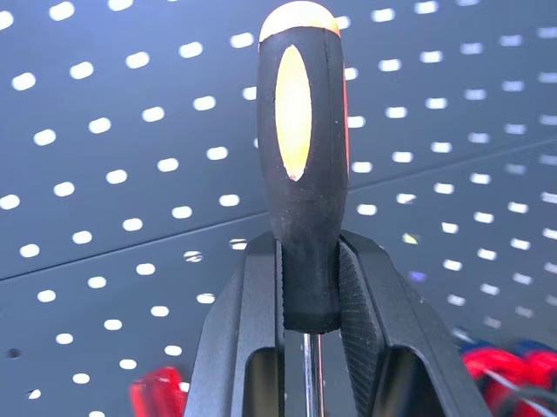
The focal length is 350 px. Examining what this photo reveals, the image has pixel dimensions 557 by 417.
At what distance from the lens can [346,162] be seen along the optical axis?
8.6 cm

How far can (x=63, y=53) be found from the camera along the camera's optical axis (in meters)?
0.137

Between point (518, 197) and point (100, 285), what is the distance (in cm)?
22.2

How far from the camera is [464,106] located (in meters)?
0.173

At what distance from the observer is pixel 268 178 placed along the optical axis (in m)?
0.086

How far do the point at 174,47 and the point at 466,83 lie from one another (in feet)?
0.465

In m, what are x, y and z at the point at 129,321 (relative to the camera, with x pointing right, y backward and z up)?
(-0.072, -0.165, -0.054)

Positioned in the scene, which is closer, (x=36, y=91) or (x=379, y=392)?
(x=379, y=392)

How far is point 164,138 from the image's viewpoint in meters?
0.150

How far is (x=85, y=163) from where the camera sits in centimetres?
14.7

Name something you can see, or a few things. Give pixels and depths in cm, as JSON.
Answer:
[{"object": "pegboard", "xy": [130, 130], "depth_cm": 14.7}, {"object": "screwdriver", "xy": [301, 155], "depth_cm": 8.0}]

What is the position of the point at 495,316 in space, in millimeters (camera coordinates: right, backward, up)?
(128, -201, -63)

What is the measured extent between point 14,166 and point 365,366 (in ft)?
0.516

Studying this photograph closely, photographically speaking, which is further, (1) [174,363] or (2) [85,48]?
(1) [174,363]

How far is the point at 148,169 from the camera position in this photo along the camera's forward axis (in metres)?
0.152

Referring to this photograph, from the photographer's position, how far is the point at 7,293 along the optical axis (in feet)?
0.502

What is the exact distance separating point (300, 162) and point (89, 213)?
0.377 feet

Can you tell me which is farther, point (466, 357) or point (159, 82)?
point (466, 357)
